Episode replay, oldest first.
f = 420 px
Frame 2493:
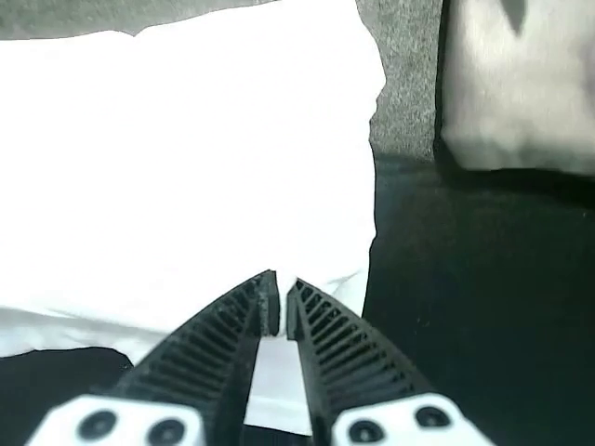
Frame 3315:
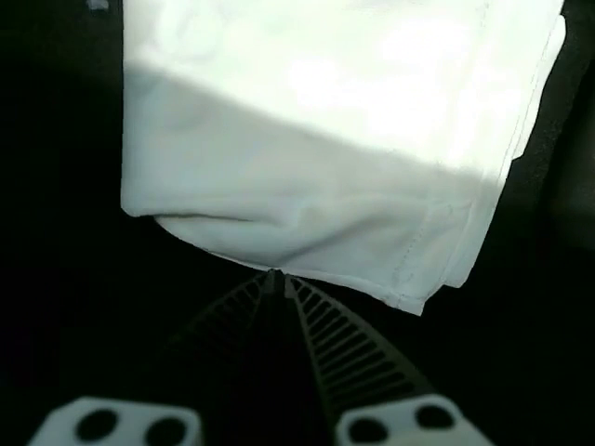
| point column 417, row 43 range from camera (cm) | 17.6 |
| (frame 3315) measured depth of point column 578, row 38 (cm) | 17.9 |
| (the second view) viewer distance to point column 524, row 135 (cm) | 19.2 |
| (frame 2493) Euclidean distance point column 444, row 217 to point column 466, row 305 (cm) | 5.1 |
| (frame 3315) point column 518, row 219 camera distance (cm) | 20.9 |
